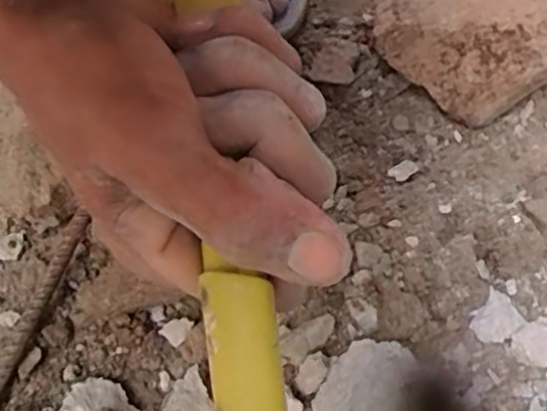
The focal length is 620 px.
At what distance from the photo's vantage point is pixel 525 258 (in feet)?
1.046

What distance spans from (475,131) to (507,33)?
5.2 centimetres

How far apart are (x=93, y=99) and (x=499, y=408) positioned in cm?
22.6

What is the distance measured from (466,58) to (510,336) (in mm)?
148

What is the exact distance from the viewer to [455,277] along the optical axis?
309 millimetres

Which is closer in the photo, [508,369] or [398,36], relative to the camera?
[508,369]

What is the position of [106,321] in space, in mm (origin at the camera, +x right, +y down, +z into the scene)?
(-82, 57, 303)

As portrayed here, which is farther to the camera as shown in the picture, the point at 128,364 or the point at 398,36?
the point at 398,36

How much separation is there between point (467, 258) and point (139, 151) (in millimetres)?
205

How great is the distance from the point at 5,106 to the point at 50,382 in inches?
6.90

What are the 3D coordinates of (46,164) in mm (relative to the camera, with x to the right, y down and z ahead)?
(-114, -20, 317)

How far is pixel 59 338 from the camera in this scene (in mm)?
294

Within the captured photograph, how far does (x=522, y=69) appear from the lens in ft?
1.104

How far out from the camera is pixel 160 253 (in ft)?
0.597

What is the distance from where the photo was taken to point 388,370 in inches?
10.66

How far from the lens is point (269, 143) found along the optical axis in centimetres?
18.8

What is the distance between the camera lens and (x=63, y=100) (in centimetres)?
17.7

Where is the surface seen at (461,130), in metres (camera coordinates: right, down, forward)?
(0.106, -0.041, 0.356)

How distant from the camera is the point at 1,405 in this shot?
277 millimetres

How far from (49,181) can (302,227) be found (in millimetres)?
189
